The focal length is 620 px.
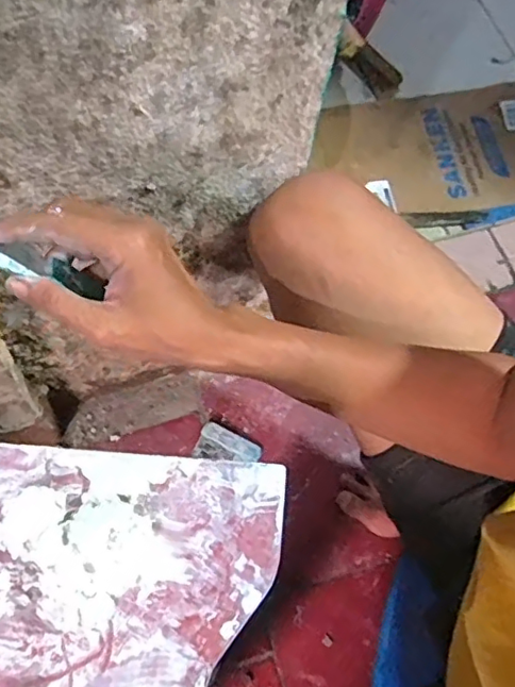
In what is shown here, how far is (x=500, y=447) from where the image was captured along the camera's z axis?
389 mm

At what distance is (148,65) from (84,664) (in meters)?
0.320

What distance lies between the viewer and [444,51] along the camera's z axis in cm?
128.6

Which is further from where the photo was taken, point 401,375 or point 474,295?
point 474,295

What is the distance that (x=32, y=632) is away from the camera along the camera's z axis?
27.2 centimetres

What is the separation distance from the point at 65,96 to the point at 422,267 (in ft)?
0.907

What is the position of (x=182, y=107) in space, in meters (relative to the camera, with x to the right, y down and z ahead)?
(-0.050, -0.153, 0.399)

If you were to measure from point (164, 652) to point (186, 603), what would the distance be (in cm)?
2.2

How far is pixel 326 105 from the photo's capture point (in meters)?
1.129

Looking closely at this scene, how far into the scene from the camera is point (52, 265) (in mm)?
352

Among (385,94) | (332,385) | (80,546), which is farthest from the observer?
(385,94)

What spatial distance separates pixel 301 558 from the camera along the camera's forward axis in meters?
0.732

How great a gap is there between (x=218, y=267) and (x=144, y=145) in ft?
0.654

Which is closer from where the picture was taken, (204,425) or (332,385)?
(332,385)

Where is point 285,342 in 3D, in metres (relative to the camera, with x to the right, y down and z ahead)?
(0.016, 0.000, 0.374)

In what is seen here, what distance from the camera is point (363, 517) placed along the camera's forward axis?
745 mm

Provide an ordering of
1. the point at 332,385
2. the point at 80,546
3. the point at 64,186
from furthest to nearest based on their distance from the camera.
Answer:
the point at 64,186, the point at 332,385, the point at 80,546

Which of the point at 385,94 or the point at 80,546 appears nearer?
the point at 80,546

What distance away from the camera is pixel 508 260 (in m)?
0.940

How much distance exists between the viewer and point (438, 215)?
1103 mm

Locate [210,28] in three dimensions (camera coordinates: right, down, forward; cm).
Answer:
(-2.8, -18.0, 35.3)

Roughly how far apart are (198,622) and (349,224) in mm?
294

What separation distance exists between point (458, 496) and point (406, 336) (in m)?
0.145
